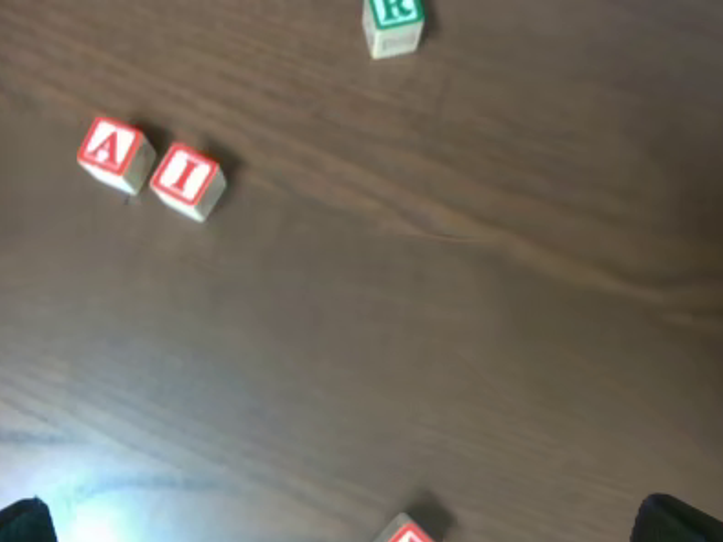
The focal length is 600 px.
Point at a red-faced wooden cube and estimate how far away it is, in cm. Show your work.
Location: (187, 182)
Opposite edges: (173, 208), (204, 156)
Apparent span = √((204 − 173)² + (208 − 156)²) = 61 px
Physical span ≈ 3.5 cm
Depth = focal length × physical span ÷ apparent span = 600 × 3.5 ÷ 61 = 34.4 cm
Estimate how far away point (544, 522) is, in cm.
34.8
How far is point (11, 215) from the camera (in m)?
0.368
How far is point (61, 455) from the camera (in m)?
0.350
